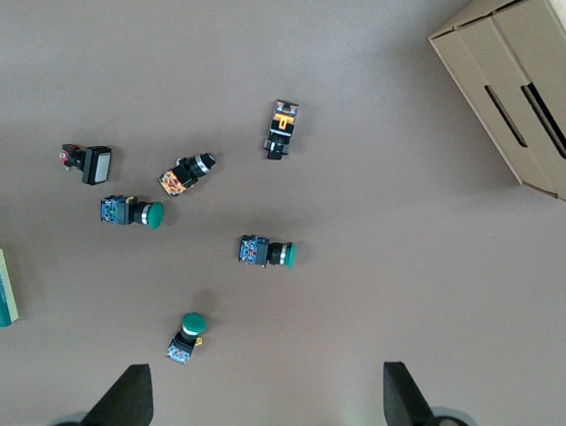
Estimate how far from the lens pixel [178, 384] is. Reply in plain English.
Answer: The camera depth at pixel [178, 384] is 66.4 centimetres.
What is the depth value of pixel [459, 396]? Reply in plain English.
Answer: Pixel [459, 396] appears at a camera distance of 65.0 centimetres.
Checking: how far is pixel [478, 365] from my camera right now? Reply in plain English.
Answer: Along the camera's viewing axis, pixel [478, 365] is 63.1 centimetres out.
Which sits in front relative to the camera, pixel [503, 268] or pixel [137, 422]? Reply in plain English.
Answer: In the comparison between pixel [503, 268] and pixel [137, 422], the closer to the camera is pixel [137, 422].
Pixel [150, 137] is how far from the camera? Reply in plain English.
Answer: In this image, the depth of pixel [150, 137] is roughly 54.8 centimetres.
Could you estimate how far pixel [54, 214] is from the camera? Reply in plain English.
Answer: The z-distance from the camera to pixel [54, 214] is 58.6 centimetres.
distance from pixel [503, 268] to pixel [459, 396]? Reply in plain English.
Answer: The Euclidean distance from pixel [503, 268] to pixel [459, 396] measures 24.2 centimetres.
